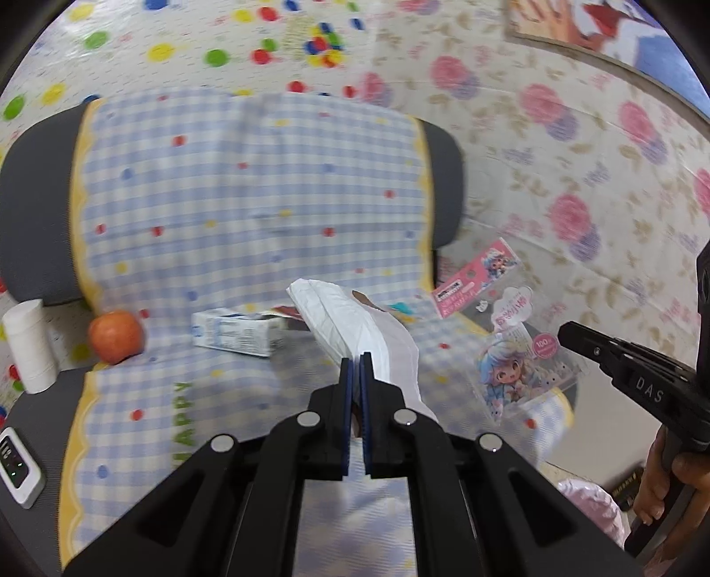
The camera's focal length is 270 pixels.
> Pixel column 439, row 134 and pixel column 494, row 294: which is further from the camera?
pixel column 439, row 134
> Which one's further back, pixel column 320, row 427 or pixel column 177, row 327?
pixel column 177, row 327
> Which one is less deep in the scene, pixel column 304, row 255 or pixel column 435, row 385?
pixel column 435, row 385
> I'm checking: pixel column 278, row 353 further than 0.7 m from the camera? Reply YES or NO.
NO
